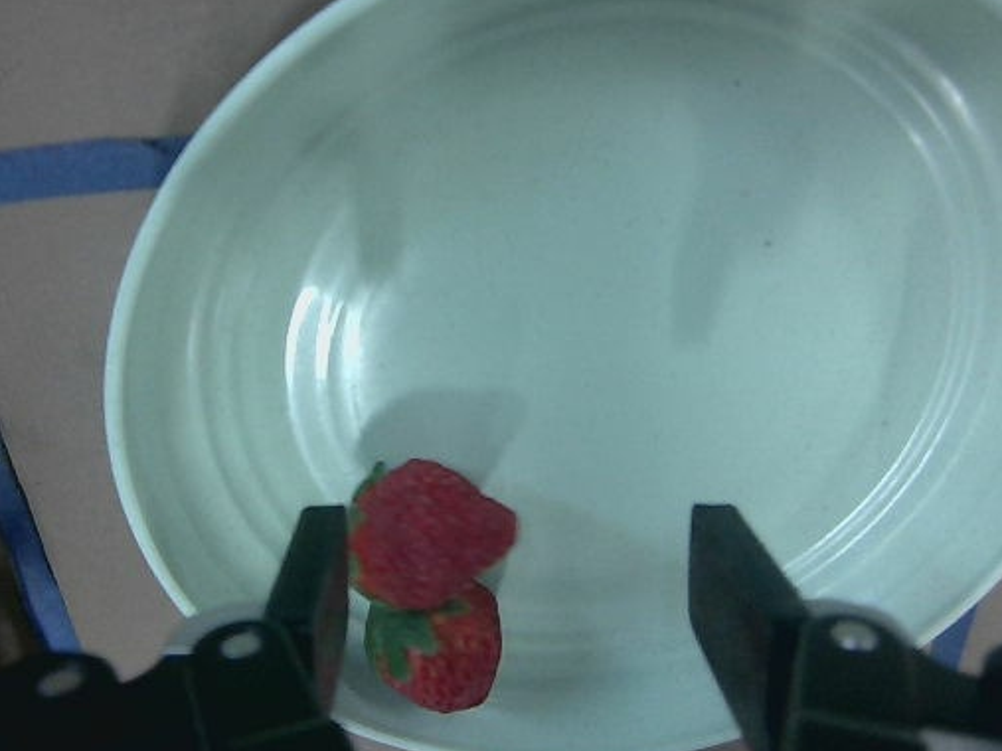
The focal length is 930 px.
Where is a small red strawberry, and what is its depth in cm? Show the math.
Location: (435, 655)
Edge pixels: (374, 666), (500, 639)
Size in the image = sqrt((500 - 374)^2 + (666 - 639)^2) = 129 px
Actual size ≈ 2.9 cm
Depth = focal length * actual size / size in the image = 930 * 2.9 / 129 = 20.9 cm
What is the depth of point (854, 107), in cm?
16.8
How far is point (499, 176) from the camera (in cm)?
17.2
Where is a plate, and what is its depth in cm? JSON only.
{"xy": [651, 204], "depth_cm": 17.8}
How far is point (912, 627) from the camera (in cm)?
21.6
